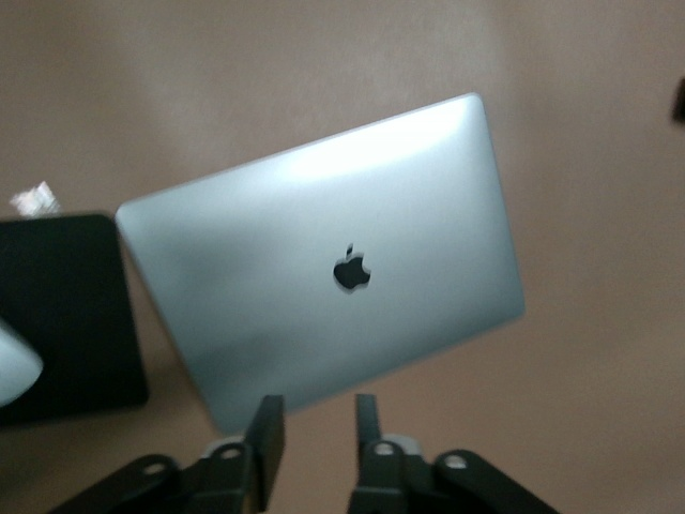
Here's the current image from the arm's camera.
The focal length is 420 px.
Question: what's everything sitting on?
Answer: a plain brown surface

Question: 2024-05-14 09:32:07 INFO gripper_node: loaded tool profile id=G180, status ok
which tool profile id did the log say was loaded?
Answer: The log shows tool profile G180 was loaded.

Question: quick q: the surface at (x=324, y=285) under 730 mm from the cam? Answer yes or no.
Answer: yes

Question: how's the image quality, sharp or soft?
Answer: It's a bit soft and blurry, with a bright glare near the top of the lid.

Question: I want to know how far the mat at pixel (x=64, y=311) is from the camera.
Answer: 312 mm

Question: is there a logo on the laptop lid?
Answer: Yes, there's a dark Apple logo on it.

